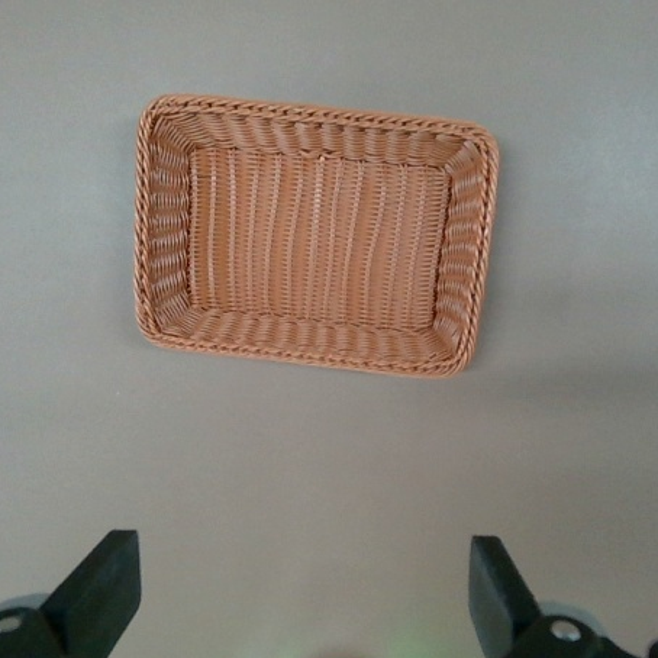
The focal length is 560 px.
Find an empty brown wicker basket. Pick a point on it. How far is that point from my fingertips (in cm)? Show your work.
Where the fingertips would meet: pixel (305, 566), depth ~ 16.4 cm
Empty brown wicker basket: pixel (309, 109), depth ~ 51.6 cm
Ahead = object depth - fingertip depth = 51.6 - 16.4 = 35.2 cm
Right of the fingertips ~ -1.9 cm
Down from the fingertips ~ -28.8 cm
Straight-line distance = sqrt(ahead**2 + right**2 + down**2) = sqrt(35.2**2 + (-1.9)**2 + (-28.8)**2) = 45.5 cm
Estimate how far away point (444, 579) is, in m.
0.68
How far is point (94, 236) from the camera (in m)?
0.61
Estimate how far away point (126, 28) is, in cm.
56.7
